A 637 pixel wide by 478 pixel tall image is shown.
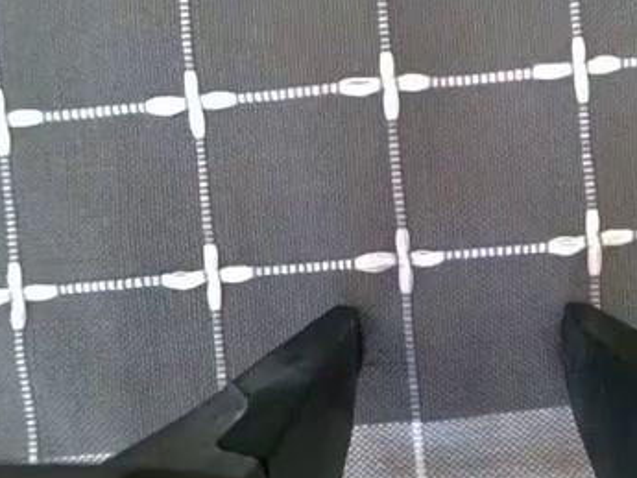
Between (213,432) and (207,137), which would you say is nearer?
(213,432)

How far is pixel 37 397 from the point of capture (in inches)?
4.70

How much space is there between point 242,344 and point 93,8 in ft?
0.21

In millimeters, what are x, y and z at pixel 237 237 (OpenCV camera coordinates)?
(-14, 0, 112)

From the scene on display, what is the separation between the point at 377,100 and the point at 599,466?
7.0 centimetres

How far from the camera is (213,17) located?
109mm

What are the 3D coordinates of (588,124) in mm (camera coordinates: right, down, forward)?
(48, -20, 100)

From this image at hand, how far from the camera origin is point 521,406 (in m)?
0.11

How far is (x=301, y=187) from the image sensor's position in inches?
4.30

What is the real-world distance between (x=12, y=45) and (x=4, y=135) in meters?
0.02

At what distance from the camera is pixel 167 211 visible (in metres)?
0.11

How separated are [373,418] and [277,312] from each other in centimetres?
2.6

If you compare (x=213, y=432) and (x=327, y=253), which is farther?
(x=327, y=253)

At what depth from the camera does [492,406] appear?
0.352 ft

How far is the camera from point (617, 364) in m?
0.08

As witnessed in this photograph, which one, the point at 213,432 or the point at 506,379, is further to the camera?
the point at 506,379

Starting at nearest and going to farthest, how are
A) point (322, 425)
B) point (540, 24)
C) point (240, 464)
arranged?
point (240, 464) < point (322, 425) < point (540, 24)

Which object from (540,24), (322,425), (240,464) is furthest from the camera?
(540,24)

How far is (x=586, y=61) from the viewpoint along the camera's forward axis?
0.325 feet

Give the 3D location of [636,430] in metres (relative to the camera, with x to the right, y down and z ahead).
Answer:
(0.041, 0.025, 0.073)

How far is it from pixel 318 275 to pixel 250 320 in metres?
0.01

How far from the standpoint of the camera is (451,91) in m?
0.10
